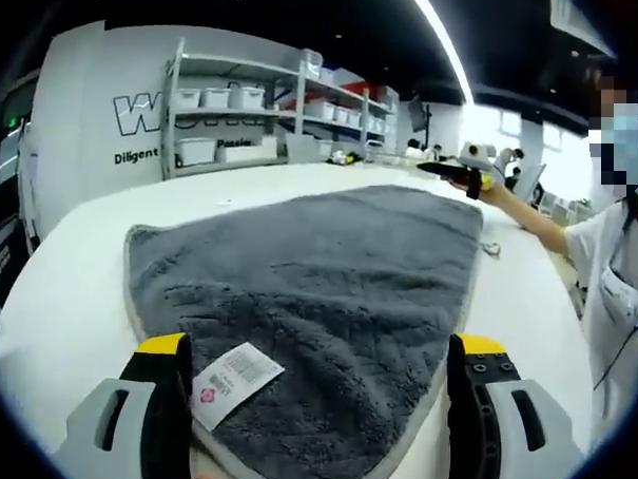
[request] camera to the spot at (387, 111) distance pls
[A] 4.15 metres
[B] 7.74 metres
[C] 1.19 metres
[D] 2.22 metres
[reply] [A] 4.15 metres
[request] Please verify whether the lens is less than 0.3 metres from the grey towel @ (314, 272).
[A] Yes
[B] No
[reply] [A] Yes
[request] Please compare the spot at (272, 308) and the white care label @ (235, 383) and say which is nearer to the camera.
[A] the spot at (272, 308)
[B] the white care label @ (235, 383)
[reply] [B] the white care label @ (235, 383)
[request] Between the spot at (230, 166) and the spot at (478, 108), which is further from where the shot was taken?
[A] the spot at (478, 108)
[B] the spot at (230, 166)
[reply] [A] the spot at (478, 108)
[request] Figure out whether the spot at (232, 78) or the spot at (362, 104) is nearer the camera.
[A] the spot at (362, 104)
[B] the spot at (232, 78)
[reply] [B] the spot at (232, 78)
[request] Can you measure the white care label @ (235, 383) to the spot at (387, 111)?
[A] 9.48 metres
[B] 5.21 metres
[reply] [B] 5.21 metres
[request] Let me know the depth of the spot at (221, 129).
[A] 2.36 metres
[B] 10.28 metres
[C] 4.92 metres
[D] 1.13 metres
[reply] [A] 2.36 metres
